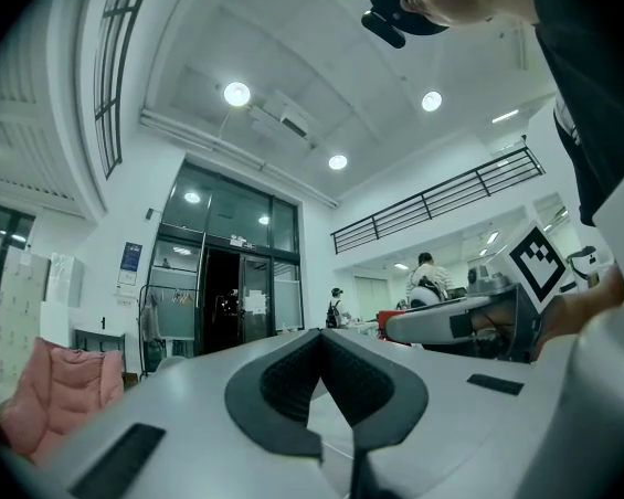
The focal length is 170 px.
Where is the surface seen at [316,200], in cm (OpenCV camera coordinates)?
(16.2, -187.5, 619.8)

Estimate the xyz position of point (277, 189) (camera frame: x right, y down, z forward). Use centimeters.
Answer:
(-107.2, -187.7, 499.2)

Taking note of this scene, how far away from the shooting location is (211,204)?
12.315 feet

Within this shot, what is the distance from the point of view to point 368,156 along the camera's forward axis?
17.850 ft

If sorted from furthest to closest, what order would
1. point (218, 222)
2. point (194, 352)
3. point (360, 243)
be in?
1. point (360, 243)
2. point (218, 222)
3. point (194, 352)

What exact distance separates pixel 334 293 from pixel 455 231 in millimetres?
3456

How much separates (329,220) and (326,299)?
9.953 ft

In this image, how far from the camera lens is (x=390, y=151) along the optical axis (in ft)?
16.325

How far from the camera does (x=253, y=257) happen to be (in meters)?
4.193

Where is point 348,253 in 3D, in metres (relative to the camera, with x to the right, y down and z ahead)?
(1.225, 0.129, 5.519)

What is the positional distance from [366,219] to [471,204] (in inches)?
119.64

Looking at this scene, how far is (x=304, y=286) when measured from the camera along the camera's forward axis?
15.763ft

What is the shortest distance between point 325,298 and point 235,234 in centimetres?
319.3

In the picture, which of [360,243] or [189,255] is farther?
[360,243]

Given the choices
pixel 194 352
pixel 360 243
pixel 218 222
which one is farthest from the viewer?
pixel 360 243

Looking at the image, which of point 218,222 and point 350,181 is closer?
point 218,222

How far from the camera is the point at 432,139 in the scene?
4.115 meters

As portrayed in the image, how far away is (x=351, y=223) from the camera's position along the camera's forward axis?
5.682 m

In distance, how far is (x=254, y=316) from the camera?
3.751 m

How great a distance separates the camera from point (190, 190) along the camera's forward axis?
343.0 centimetres

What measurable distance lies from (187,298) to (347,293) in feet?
16.060

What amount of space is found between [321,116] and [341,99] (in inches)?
29.12
